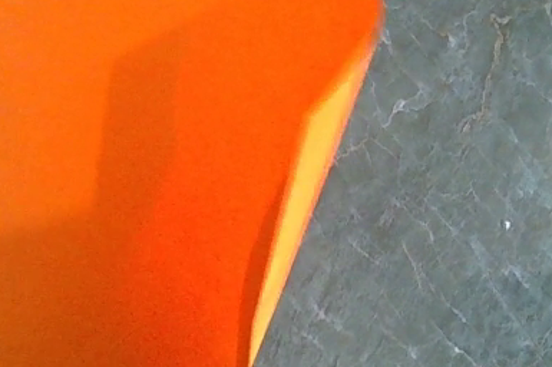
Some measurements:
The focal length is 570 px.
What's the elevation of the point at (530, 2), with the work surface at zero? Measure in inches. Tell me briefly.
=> Its height is 0.0 inches.
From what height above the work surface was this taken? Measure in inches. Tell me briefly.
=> It's 3.9 inches up.
